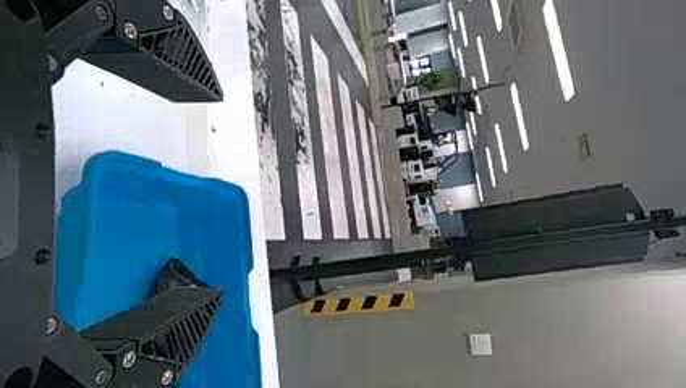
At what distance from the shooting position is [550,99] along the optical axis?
4743 millimetres

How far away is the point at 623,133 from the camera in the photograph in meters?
3.101

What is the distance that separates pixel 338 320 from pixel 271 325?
1.908 m

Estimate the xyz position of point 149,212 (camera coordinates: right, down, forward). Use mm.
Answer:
(-249, 25, 438)

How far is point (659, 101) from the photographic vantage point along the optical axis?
8.394 ft

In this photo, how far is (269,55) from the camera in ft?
8.810

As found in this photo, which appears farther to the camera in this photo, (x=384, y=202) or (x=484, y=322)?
(x=384, y=202)

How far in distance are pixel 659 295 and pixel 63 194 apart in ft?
8.601

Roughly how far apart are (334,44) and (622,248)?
4.153 m

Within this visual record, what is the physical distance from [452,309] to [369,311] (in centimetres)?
54.4

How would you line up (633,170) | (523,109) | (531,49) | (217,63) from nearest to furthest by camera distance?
(217,63)
(633,170)
(531,49)
(523,109)

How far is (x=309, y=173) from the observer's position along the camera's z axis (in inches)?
122.44

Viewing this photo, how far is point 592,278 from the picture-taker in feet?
6.707

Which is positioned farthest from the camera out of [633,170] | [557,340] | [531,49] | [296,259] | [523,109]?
[523,109]

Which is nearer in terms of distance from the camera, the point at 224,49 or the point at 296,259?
the point at 224,49

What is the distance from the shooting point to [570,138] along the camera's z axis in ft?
14.088

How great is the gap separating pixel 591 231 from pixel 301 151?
2.163 meters

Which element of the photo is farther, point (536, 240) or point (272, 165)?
point (272, 165)

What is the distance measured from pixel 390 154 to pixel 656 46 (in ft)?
17.248

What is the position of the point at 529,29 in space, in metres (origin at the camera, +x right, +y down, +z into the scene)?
(2.653, -2.382, 5.096)

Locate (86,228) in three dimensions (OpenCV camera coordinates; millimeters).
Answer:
(-217, 30, 289)

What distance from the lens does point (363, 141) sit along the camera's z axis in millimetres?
5487

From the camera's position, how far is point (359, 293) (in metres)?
2.517
